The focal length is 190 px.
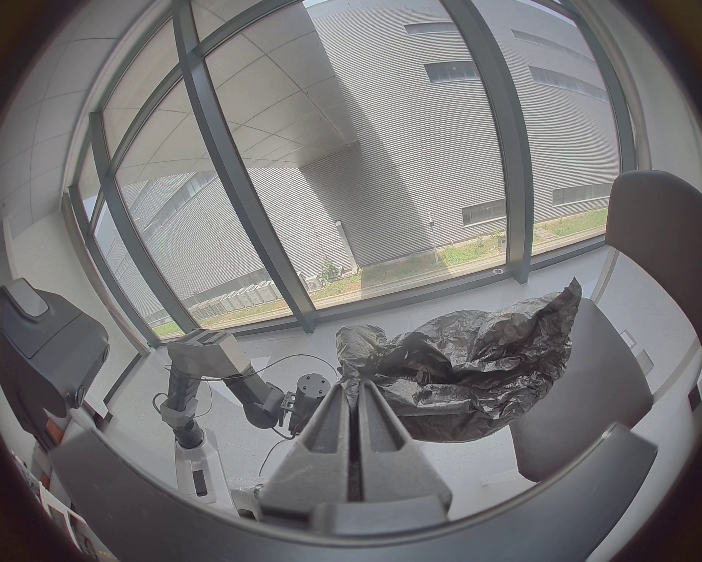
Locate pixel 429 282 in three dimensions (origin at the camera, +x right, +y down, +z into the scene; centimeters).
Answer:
(50.2, 0.6, 113.0)

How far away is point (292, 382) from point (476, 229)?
134.2 cm

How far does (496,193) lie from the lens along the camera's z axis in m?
0.780

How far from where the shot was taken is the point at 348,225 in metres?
1.025

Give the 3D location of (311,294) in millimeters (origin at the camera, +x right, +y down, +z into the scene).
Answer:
(-266, 92, 1306)

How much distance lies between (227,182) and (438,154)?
1055 millimetres

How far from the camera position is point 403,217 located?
953 mm

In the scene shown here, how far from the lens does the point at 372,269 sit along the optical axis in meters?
1.153

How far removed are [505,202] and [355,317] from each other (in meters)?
1.139

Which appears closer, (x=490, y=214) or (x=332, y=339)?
(x=490, y=214)

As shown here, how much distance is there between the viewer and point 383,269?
114.2 cm

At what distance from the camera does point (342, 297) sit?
4.223ft

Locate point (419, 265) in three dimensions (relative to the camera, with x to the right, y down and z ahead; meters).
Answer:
(0.415, -0.099, 1.086)

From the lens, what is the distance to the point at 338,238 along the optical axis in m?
1.076

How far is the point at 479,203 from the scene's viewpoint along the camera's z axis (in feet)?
2.724

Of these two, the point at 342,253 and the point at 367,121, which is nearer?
the point at 367,121

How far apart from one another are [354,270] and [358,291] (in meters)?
0.156

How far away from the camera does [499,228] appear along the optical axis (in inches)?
34.49

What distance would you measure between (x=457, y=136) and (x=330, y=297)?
119.5cm

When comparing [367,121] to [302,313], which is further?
[302,313]

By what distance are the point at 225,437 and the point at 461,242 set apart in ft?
5.569
